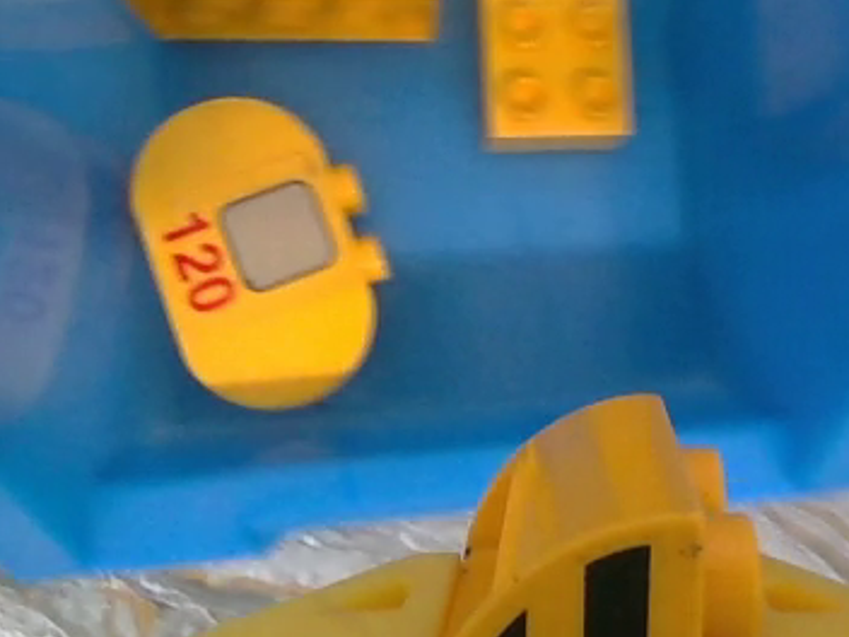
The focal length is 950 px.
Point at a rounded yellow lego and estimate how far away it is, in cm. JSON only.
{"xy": [242, 203], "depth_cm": 18.7}
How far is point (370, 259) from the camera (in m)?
0.194
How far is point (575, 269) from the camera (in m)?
0.232
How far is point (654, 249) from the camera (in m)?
0.235
